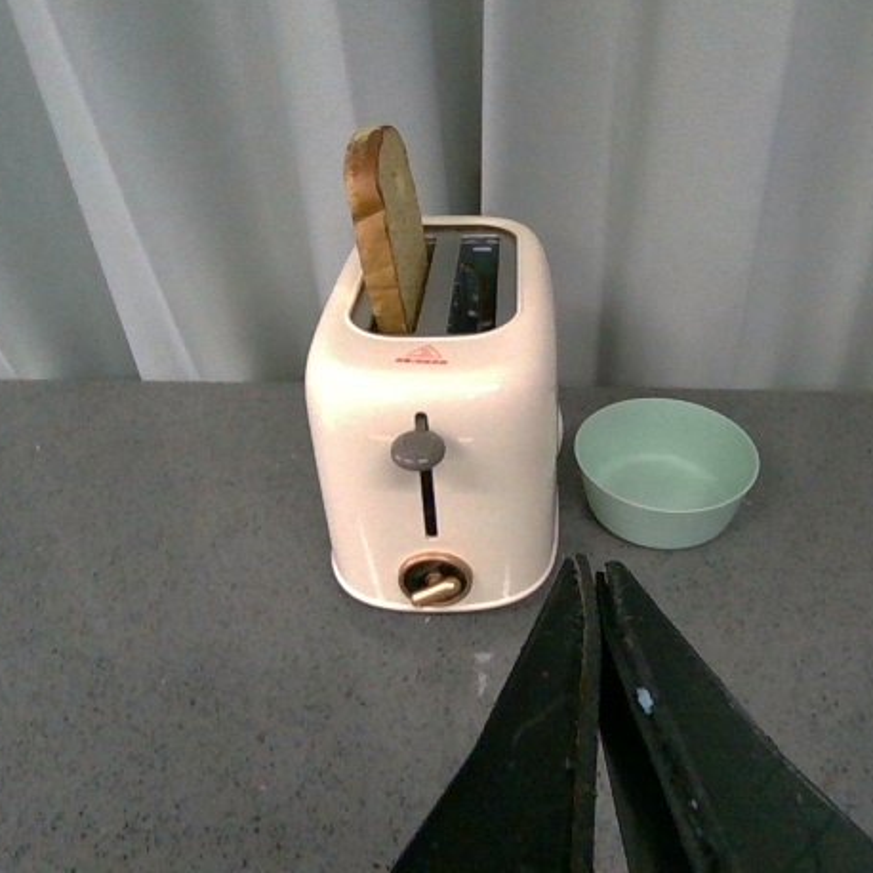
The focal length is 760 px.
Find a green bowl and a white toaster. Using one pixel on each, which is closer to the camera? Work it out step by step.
Green bowl: at (666, 464), depth ≈ 55.2 cm
White toaster: at (437, 426), depth ≈ 34.7 cm
Comparison: 34.7 < 55.2
Answer: white toaster
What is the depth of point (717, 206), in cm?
54.8
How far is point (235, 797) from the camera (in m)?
0.35
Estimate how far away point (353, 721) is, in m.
0.38
